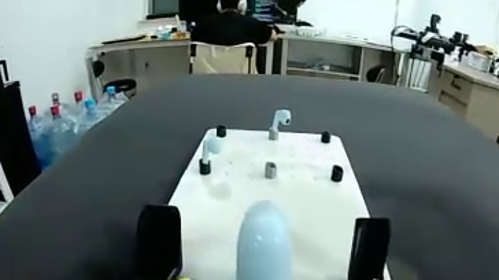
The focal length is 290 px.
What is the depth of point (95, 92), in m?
2.114
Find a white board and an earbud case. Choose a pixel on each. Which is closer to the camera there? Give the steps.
White board: pixel (306, 183), depth: about 25.5 cm
Earbud case: pixel (262, 258), depth: about 11.1 cm
Compare the depths: 11.1 < 25.5
Closer to the camera: earbud case
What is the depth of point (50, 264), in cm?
15.1
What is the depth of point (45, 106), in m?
1.595
